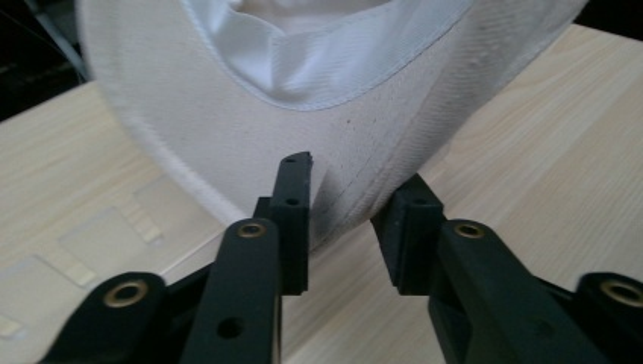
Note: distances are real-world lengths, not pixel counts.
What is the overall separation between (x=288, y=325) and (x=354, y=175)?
0.387 ft

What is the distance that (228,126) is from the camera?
18.1 cm

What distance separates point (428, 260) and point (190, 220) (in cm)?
16.5

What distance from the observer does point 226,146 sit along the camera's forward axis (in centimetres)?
18.0

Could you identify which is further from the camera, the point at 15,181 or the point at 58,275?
the point at 15,181

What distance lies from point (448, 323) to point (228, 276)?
5.1 centimetres

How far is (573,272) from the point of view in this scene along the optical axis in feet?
0.60

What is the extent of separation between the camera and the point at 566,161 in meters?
0.23

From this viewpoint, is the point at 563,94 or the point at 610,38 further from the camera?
the point at 610,38

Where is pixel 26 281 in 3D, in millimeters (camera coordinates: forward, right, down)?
(162, -146, 49)

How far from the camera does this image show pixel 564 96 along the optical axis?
26.8 cm

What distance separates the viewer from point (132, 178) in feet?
0.87

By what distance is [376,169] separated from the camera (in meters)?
0.09

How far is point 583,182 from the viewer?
216mm

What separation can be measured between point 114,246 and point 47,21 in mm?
1379

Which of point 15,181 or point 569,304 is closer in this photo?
point 569,304

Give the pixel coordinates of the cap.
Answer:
(302, 76)

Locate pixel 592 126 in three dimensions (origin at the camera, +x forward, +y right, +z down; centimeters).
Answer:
(24.5, 20.3, -4.2)
